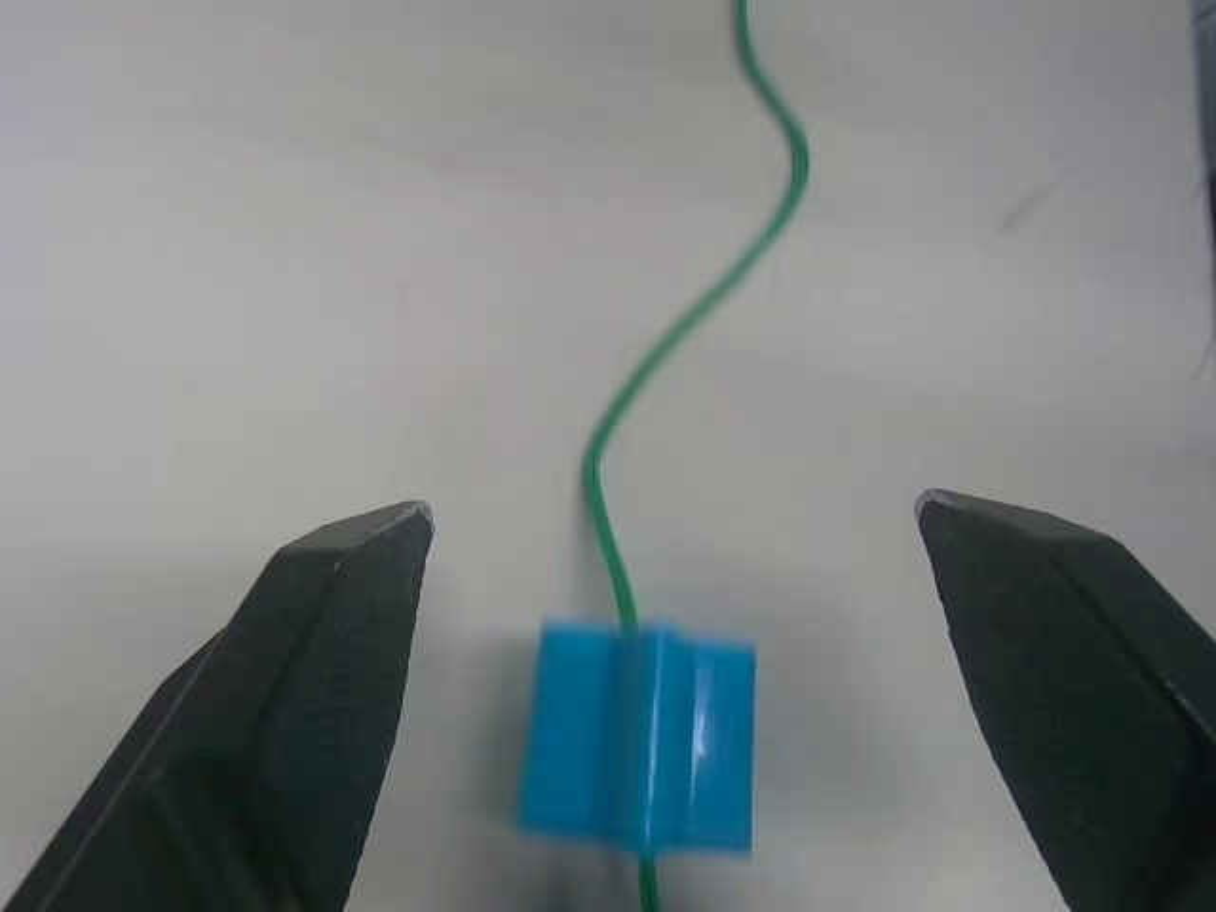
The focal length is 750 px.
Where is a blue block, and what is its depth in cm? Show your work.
Position in the image: (639, 749)
Endpoints: (635, 851), (643, 629)
Size in pixels = sqrt((643 - 635)**2 + (851 - 629)**2) = 222 px
Real size ~ 2.7 cm
Depth = focal length * real size / size in pixels = 750 * 2.7 / 222 = 9.1 cm
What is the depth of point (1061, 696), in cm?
7.0
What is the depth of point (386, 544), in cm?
8.5
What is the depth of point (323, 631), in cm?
6.6
